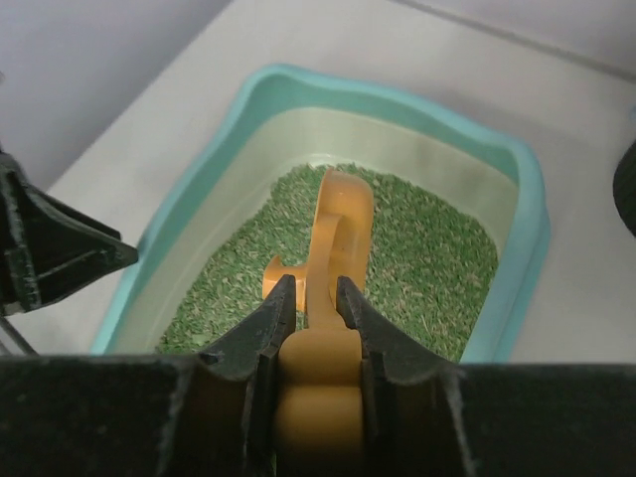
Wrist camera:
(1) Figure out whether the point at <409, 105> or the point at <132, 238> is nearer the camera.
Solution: point at <409, 105>
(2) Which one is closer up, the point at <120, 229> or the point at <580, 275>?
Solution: point at <580, 275>
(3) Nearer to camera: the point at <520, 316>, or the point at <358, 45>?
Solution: point at <520, 316>
